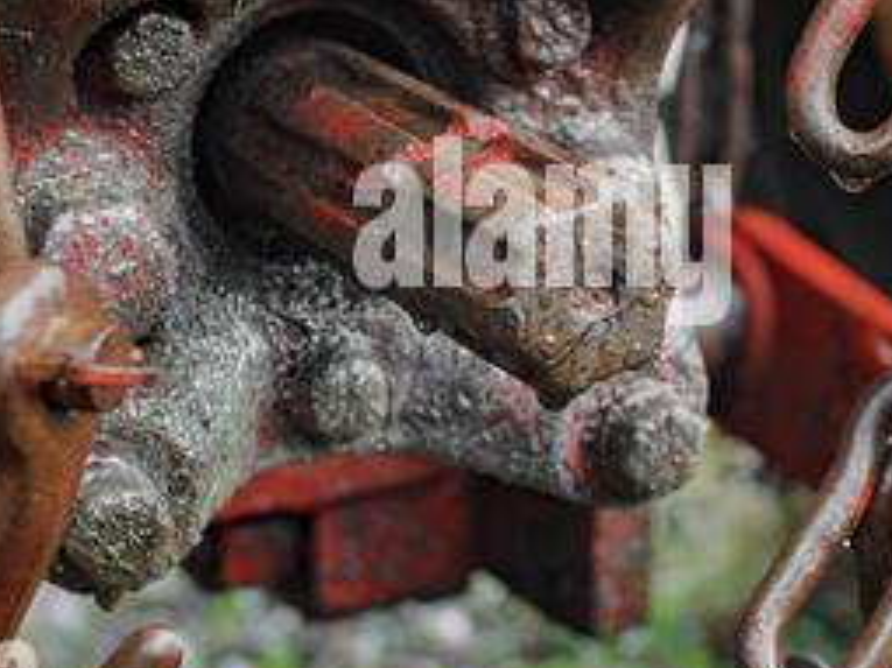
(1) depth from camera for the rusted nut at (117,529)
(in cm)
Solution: Close to 60 centimeters.
